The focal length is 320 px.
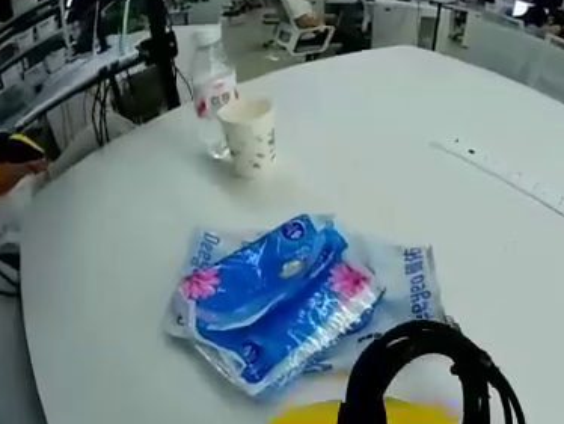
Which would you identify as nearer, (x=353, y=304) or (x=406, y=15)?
(x=353, y=304)

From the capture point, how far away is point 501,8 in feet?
11.757

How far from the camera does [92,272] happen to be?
0.303m

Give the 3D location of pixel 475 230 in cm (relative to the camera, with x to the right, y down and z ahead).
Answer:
(19.3, 1.4, 27.9)

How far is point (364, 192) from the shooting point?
34.0 cm

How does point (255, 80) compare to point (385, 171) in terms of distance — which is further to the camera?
point (255, 80)

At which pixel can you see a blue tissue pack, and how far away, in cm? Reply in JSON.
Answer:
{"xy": [278, 299], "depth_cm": 20.9}

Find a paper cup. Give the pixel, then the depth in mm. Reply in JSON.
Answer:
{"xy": [252, 136], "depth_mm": 340}

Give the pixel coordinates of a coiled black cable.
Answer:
[435,403]

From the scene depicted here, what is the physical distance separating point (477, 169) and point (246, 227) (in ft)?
0.976

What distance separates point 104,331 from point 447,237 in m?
0.336

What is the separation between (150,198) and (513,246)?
16.58 inches

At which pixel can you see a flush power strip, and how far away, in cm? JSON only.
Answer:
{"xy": [527, 187], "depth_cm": 32.3}

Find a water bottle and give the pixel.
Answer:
(213,86)

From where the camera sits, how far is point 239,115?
363mm

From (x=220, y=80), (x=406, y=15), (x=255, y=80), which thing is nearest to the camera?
(x=220, y=80)

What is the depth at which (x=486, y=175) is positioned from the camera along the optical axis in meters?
0.348

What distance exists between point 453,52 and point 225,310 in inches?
205.65

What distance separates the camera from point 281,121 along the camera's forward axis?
19.47 inches

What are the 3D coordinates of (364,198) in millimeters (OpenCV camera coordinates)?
(87, -15, 332)

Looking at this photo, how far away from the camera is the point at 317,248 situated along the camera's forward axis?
22.7 cm

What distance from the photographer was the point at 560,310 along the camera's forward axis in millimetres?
193
